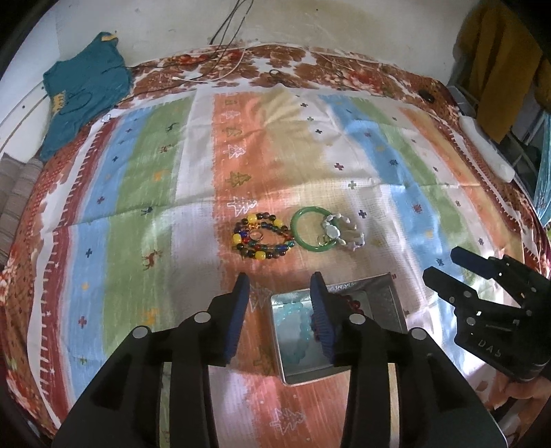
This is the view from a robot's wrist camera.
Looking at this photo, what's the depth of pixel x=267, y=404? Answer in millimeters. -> Around 176 mm.
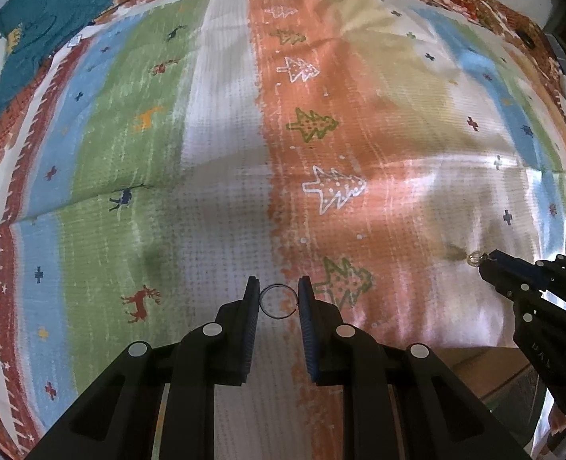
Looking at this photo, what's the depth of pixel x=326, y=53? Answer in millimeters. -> Around 208 mm.
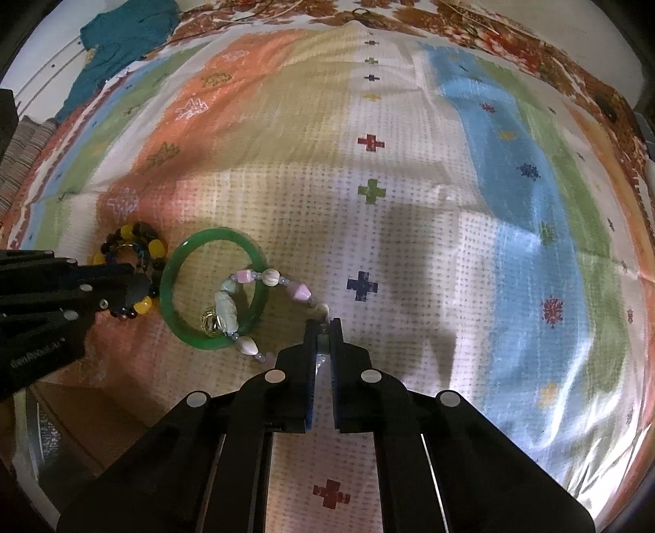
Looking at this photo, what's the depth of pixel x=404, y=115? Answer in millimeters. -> Around 180 mm.
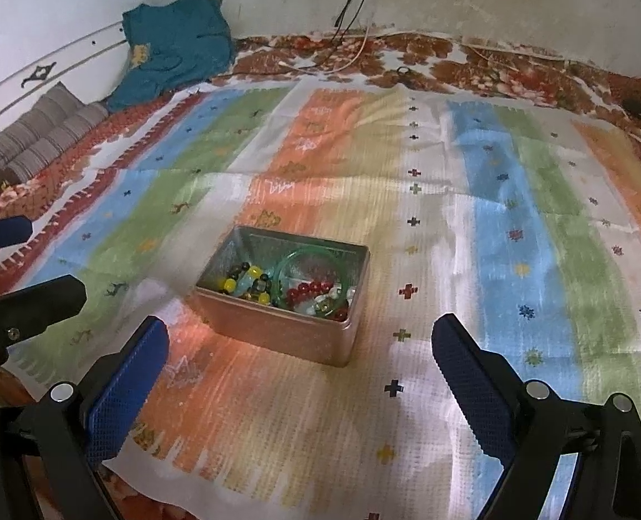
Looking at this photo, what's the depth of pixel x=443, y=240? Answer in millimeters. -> Around 392 mm.
